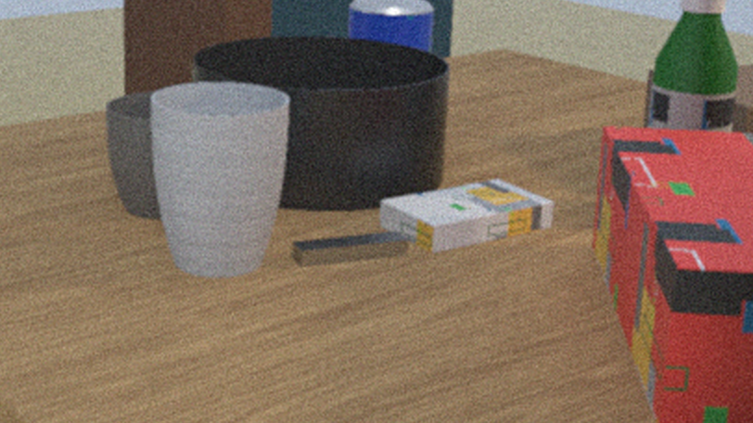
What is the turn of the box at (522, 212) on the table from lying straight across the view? 35°
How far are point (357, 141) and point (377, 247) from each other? 10.5cm
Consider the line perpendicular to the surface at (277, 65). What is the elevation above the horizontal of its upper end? 0°
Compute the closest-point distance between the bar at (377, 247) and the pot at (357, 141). 7.5cm
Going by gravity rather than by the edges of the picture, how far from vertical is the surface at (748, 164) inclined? 90°
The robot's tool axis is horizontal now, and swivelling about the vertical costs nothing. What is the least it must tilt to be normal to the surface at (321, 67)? 0°
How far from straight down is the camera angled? 71°
